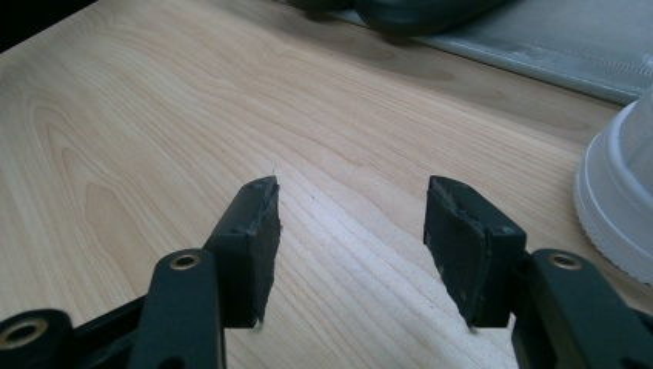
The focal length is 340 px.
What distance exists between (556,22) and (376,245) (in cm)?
21.0

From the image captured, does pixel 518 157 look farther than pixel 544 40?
No

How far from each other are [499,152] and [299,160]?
0.12 metres

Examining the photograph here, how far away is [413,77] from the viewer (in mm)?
237

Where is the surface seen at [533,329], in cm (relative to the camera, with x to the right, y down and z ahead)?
(4.1, 2.9, 6.6)

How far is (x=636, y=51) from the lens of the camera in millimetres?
204

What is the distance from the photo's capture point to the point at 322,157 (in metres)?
0.21

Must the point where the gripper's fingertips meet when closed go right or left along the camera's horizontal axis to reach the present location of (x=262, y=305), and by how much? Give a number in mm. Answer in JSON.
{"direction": "left", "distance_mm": 24}

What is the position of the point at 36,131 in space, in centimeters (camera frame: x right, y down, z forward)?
(-25.5, -4.6, 29.3)

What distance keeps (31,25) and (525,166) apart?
58.8 cm

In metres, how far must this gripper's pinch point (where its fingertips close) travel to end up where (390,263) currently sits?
0.06

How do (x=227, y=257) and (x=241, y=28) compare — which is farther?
(x=241, y=28)

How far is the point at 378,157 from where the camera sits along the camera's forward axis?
202 millimetres

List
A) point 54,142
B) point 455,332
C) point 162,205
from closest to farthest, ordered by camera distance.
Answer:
1. point 455,332
2. point 162,205
3. point 54,142

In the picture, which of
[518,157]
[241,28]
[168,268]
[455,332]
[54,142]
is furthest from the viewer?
[241,28]

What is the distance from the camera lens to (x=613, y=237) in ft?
0.43

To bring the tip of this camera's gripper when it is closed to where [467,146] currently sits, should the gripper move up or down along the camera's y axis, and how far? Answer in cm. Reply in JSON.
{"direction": "up", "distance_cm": 2.8}

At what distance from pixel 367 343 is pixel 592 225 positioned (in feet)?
0.35

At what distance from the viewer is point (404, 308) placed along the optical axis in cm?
15.0

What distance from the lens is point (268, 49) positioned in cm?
29.3

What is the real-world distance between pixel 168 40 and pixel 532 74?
328 millimetres

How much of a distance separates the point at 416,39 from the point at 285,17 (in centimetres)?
13.6

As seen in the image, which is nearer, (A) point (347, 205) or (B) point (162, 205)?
(A) point (347, 205)

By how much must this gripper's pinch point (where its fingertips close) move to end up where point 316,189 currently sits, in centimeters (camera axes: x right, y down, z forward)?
(-1.4, -0.3, 8.5)

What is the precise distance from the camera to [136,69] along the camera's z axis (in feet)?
1.05

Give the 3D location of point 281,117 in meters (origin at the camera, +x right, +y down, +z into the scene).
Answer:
(-0.032, -0.048, 0.239)

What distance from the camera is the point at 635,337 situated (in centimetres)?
5.0
